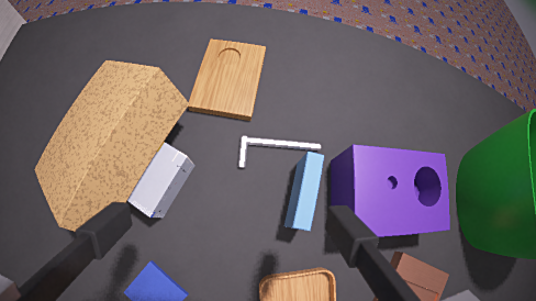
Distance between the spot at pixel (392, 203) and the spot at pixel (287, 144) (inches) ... 4
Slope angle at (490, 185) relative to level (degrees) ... 85
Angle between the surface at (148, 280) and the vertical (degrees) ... 90
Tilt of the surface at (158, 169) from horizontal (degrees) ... 0
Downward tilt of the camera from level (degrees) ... 73
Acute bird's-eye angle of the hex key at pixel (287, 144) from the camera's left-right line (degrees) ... 3
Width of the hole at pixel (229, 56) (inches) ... 1
